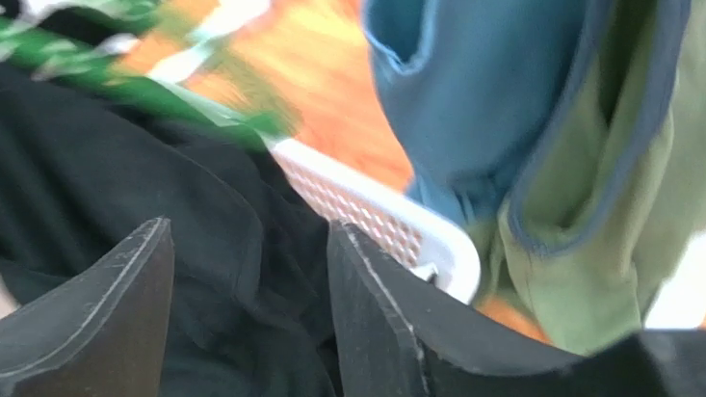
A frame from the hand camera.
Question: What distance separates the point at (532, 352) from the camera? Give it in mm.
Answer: 76mm

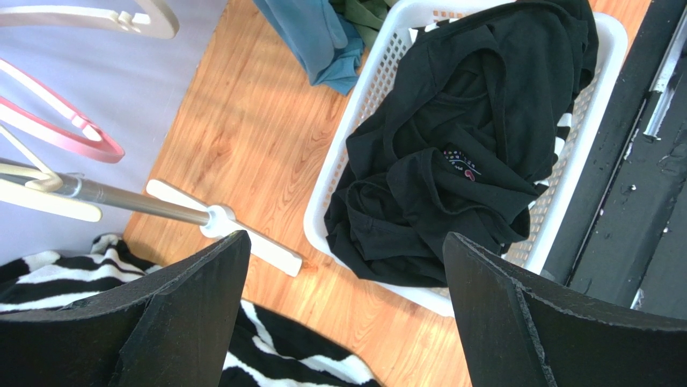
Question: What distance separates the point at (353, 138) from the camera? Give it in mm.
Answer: 414mm

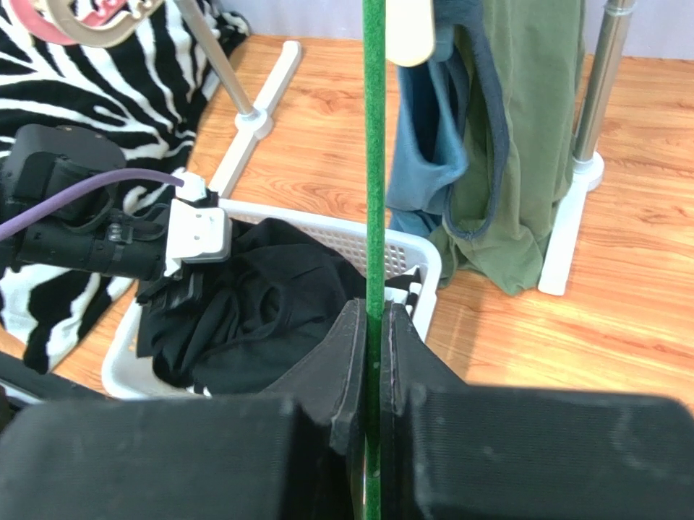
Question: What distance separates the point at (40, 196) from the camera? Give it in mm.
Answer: 357mm

